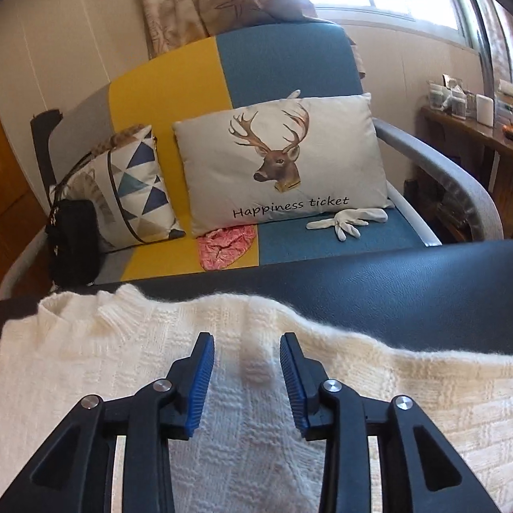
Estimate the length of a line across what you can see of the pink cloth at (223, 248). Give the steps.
Physical size ≈ 13.0 cm
Edges: (199, 252), (251, 244)
Size in the image = √((251 − 199)² + (252 − 244)²) = 53 px
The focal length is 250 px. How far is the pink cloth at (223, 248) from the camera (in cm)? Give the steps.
Depth = focal length × physical size / size in the image = 250 × 13.0 / 53 = 61.3 cm
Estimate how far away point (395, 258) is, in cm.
19.3
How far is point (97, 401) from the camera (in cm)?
6.4
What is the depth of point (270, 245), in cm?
55.2
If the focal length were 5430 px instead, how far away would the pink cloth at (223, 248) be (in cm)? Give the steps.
Depth = focal length × physical size / size in the image = 5430 × 13.0 / 53 = 1331.9 cm
